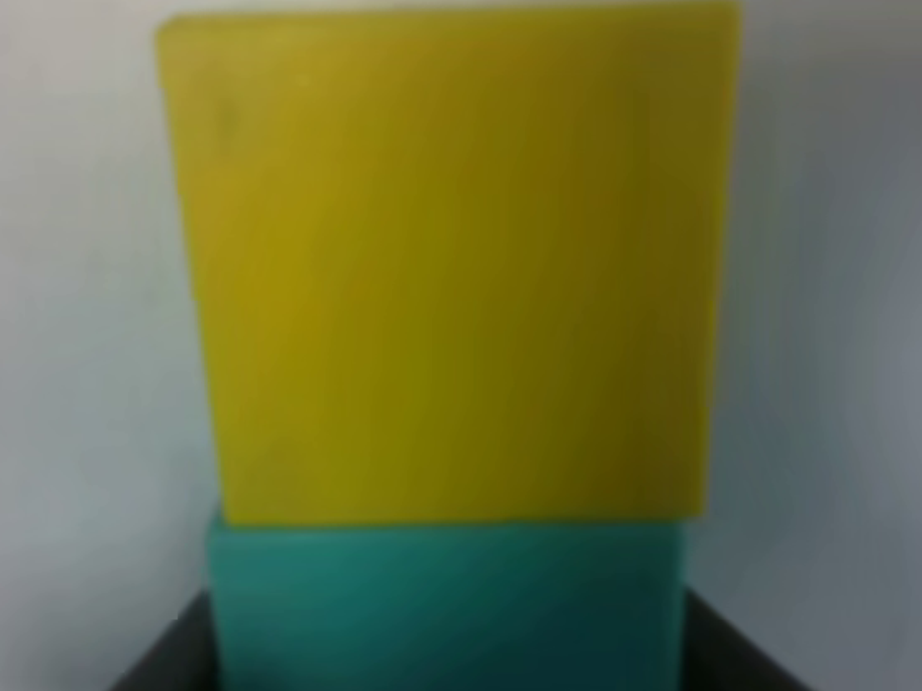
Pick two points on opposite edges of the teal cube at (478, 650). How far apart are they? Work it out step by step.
Actual span ≈ 4.3 cm
Endpoints: (218, 650), (680, 650)
Span in the image = 680 − 218 = 462 px
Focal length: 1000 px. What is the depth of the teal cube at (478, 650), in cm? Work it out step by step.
Distance = focal length × actual span ÷ span in the image = 1000 × 4.3 ÷ 462 = 9.3 cm
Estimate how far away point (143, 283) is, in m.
0.12
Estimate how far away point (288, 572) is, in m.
0.09
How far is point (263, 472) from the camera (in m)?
0.09
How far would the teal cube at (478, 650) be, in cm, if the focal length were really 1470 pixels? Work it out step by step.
Distance = focal length × actual span ÷ span in the image = 1470 × 4.3 ÷ 462 = 13.7 cm
